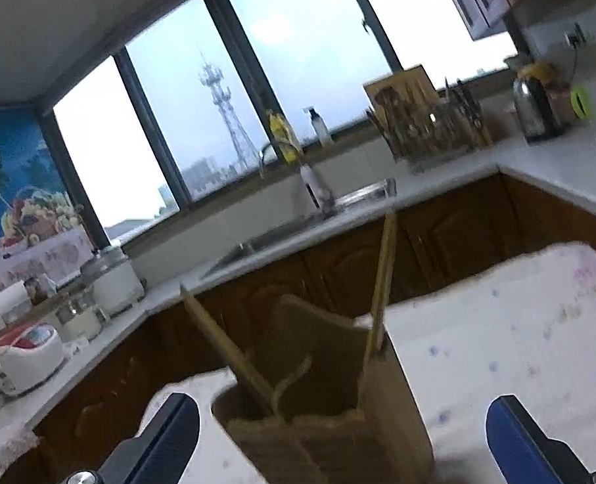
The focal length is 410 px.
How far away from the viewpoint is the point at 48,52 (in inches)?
69.99

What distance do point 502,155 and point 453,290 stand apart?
89.6cm

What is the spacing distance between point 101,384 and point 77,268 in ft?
3.806

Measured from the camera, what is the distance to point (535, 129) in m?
1.282

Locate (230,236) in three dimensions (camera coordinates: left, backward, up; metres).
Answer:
(0.363, -2.153, 0.031)

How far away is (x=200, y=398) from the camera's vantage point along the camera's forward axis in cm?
64.4

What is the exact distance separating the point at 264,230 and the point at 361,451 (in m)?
1.869

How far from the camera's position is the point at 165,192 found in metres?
2.344

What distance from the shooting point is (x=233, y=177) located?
2254 mm

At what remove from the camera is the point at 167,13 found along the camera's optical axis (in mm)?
2017

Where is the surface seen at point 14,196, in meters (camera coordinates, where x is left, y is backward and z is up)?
(1.599, -1.859, 0.302)

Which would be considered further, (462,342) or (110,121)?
(110,121)

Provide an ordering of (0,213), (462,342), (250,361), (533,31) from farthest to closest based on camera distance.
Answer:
(0,213) → (533,31) → (462,342) → (250,361)

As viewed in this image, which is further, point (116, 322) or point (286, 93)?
point (286, 93)

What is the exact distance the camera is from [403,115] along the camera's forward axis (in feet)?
5.680

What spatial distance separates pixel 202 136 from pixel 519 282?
205.1cm

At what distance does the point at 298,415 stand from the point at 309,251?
1146 mm

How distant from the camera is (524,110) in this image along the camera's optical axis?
1.337 metres

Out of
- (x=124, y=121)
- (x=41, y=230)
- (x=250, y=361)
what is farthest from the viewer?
(x=124, y=121)

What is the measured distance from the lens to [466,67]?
194.5 cm

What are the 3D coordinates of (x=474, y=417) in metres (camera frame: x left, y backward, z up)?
(-0.167, -0.332, -0.165)

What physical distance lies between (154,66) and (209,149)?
0.651m
